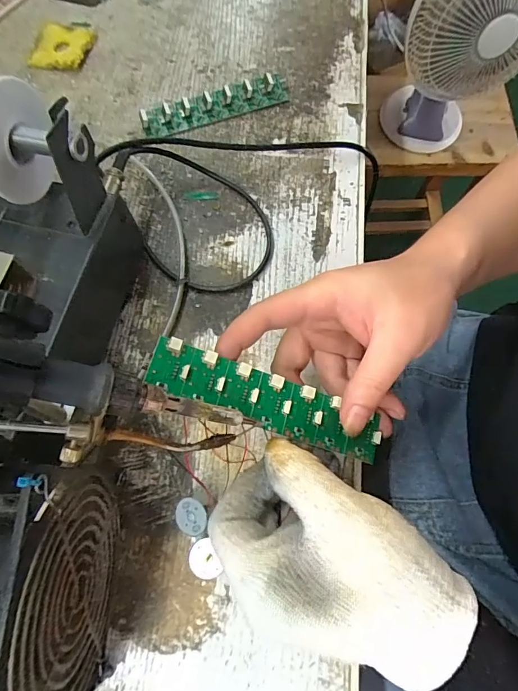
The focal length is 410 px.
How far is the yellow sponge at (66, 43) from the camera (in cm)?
41.5
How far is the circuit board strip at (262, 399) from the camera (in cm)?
22.5
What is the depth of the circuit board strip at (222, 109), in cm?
38.0
